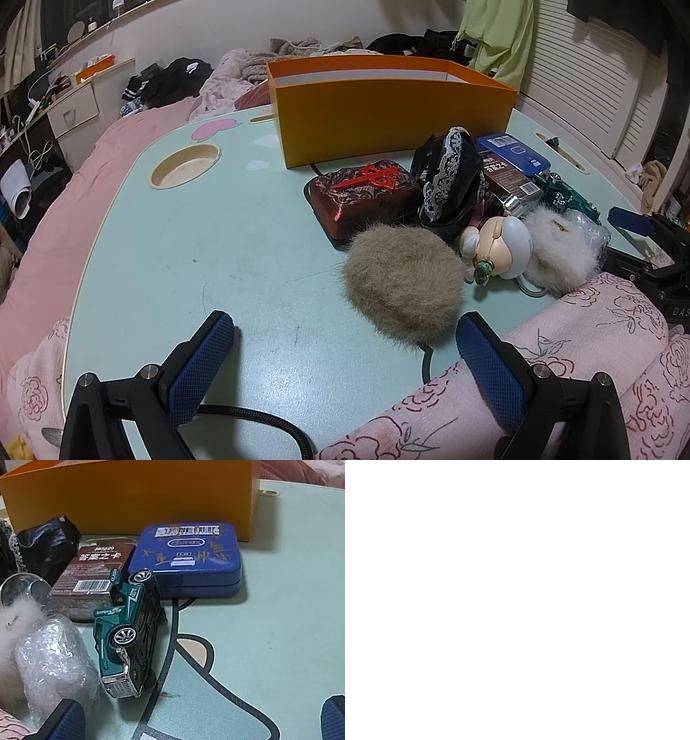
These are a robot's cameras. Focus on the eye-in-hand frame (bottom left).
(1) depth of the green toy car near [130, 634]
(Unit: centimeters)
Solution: 13.4cm.
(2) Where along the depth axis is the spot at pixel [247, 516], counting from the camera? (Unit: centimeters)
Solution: 22.0cm.
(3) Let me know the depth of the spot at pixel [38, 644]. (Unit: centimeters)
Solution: 12.7cm.
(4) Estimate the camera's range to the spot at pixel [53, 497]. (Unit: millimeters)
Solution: 252mm.
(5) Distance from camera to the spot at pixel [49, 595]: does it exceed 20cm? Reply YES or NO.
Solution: NO.
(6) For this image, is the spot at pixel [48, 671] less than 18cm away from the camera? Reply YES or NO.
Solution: YES.
